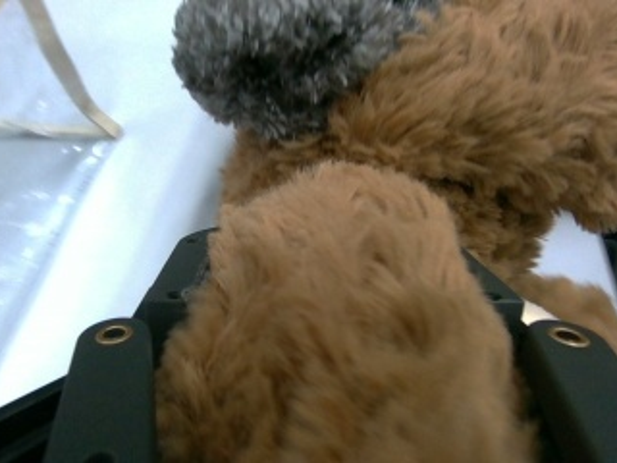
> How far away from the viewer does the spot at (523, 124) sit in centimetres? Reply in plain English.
The spot at (523, 124) sits 12.9 cm from the camera.
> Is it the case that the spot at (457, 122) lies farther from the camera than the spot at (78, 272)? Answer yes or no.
No
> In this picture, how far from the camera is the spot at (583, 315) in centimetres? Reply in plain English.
The scene depth at the spot at (583, 315) is 11.4 cm.
